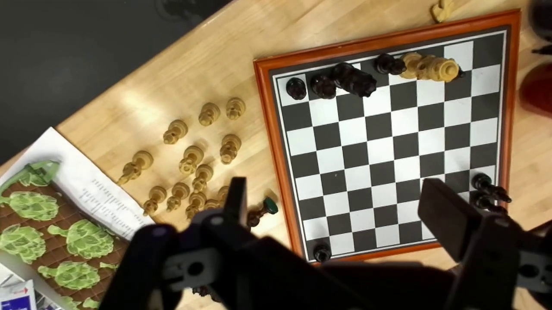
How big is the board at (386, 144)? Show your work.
Real size: about 36.8 cm
Edges: (275, 166), (511, 121)
Apparent size = sqrt((511 - 275)^2 + (166 - 121)^2) = 240 px
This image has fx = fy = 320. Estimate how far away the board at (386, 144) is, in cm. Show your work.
Distance from the camera = focal length * real size / apparent size = 320 * 36.8 / 240 = 49.1 cm
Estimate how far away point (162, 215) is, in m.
0.540
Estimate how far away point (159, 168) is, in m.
0.511
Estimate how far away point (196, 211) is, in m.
0.484
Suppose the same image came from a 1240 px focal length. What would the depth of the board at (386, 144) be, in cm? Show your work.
Distance from the camera = focal length * real size / apparent size = 1240 * 36.8 / 240 = 190.1 cm
